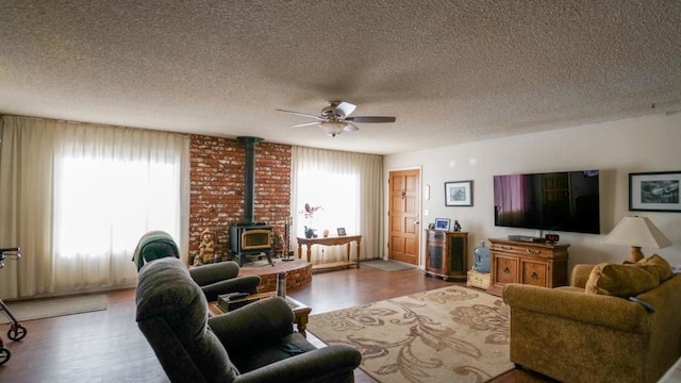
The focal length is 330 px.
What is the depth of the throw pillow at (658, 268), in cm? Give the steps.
Edge pixels: (644, 257), (670, 278)
Actual size ≈ 26.4 cm
Apparent size = √((670 - 644)² + (278 - 257)²) = 33 px
Distance = focal length × actual size / apparent size = 330 × 26.4 / 33 = 264.0 cm
